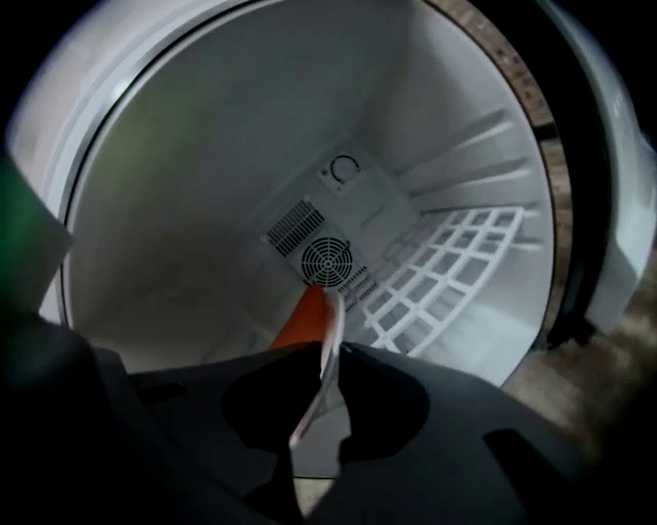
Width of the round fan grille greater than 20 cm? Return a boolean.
false
